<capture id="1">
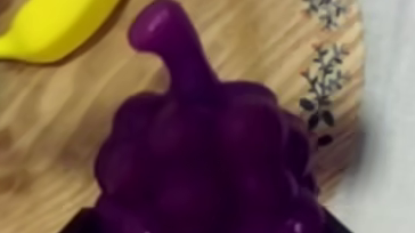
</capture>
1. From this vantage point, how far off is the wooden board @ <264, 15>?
about 21.2 centimetres
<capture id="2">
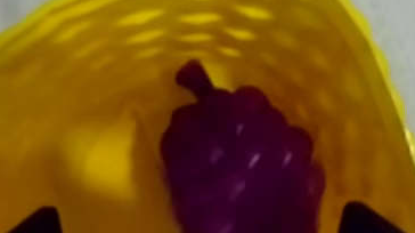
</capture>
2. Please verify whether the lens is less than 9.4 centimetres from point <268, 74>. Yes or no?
no
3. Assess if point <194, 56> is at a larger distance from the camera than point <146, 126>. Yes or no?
no
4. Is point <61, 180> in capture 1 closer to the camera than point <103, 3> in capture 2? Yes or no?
no
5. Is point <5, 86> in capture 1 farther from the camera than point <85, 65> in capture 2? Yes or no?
yes
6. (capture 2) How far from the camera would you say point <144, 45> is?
about 19.5 centimetres
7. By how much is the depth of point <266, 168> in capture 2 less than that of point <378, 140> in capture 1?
3.1 centimetres
